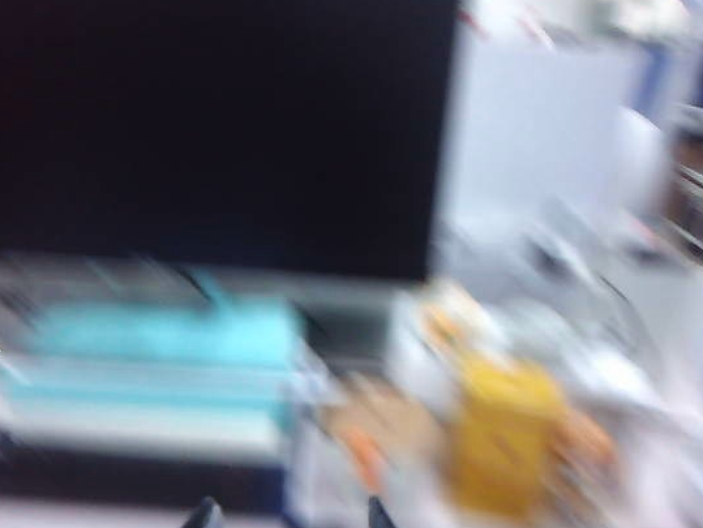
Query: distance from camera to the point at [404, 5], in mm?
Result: 468 millimetres or so.
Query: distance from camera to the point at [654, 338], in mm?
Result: 669 millimetres or so.
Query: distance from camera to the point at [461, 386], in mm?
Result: 536 millimetres or so.
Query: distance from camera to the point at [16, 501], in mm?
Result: 517 millimetres or so.
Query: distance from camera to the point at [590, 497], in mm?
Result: 540 millimetres or so.
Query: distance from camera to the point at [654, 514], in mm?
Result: 575 millimetres or so.
